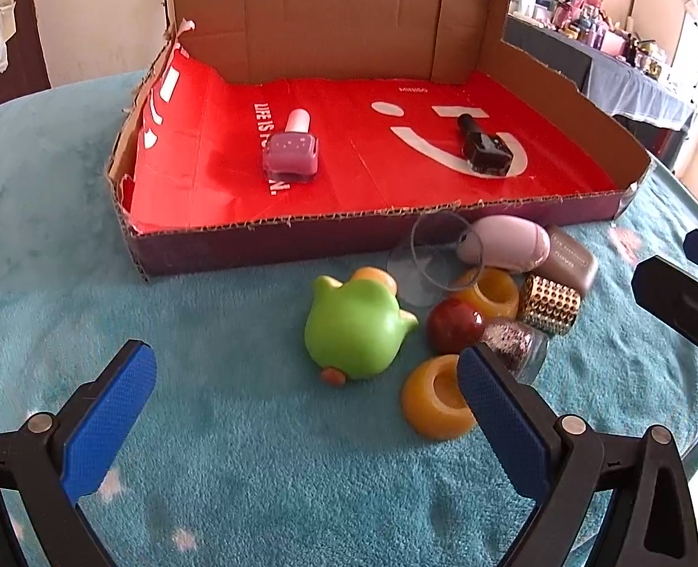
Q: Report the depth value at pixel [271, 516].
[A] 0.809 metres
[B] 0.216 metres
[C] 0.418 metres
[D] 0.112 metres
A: [D]
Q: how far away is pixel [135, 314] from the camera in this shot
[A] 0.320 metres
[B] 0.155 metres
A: [B]
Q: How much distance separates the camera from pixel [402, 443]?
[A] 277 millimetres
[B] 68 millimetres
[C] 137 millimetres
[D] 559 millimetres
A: [C]
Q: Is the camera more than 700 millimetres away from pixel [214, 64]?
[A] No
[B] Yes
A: [A]
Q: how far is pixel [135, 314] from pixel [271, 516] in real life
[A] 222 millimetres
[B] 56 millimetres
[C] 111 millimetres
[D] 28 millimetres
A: [C]
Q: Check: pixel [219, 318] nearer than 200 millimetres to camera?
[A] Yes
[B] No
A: [A]
